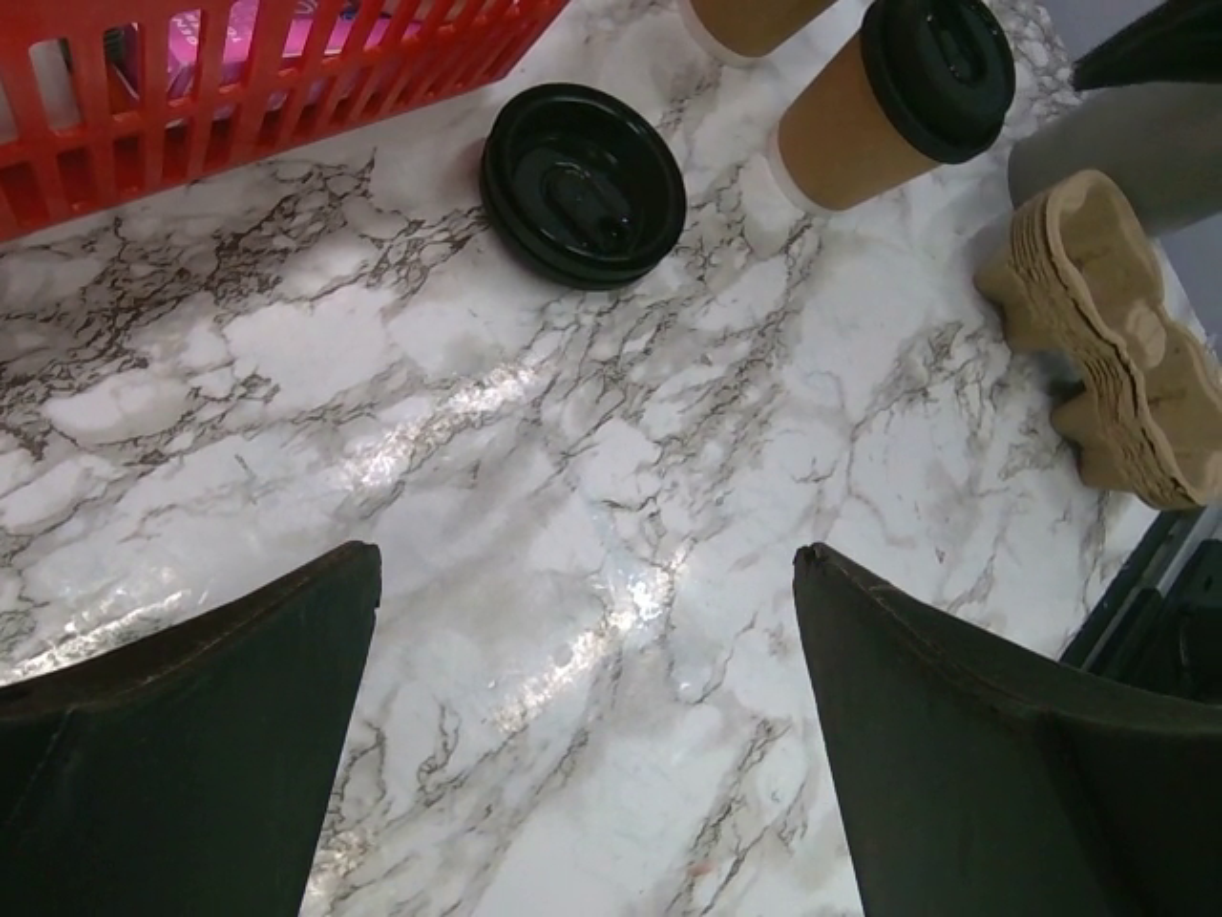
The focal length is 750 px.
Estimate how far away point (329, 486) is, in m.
0.276
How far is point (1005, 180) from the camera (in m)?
0.530
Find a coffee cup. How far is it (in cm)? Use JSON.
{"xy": [913, 96], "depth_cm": 33.1}
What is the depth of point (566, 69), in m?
0.362
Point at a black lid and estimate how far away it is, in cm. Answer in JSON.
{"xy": [583, 191], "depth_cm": 33.2}
